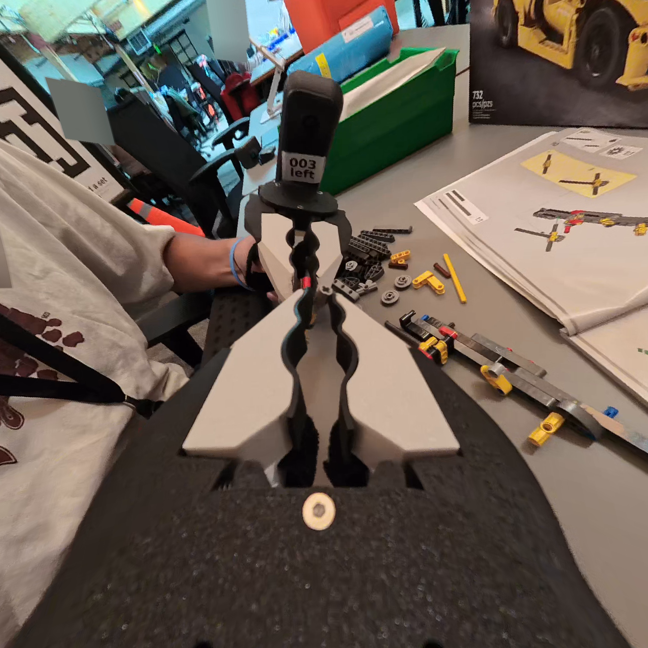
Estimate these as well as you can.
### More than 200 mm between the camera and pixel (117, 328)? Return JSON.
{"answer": true}

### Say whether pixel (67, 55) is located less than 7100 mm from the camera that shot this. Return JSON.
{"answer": true}

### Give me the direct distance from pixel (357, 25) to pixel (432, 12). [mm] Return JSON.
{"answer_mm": 528}

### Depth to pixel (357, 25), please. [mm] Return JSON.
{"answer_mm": 915}

